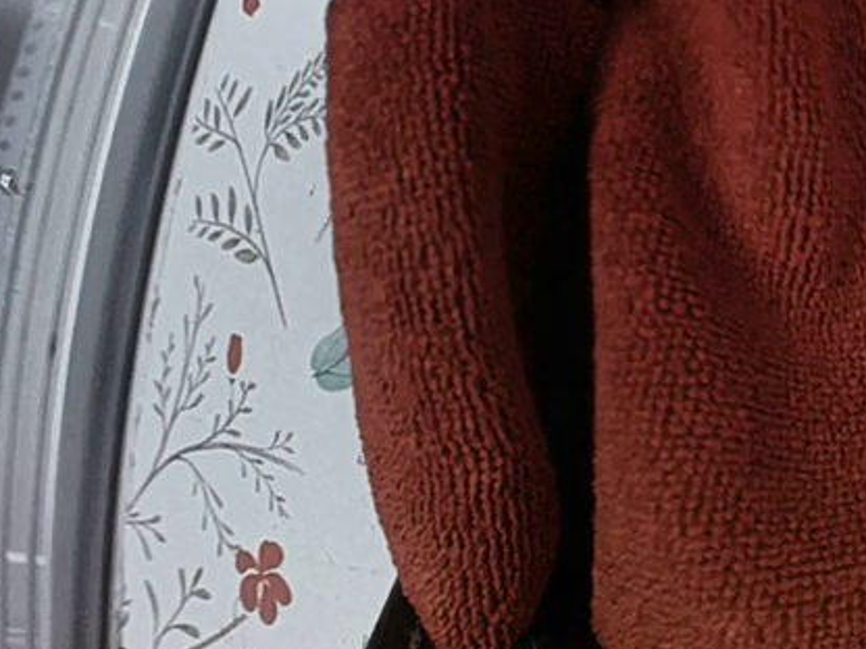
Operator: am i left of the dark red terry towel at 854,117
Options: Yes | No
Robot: Yes
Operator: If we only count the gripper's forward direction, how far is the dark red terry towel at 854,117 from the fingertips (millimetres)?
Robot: 11 mm
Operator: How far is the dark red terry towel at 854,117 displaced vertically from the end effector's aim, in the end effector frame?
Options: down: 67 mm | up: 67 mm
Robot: up: 67 mm
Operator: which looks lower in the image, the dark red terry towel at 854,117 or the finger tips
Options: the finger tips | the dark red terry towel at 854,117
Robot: the finger tips
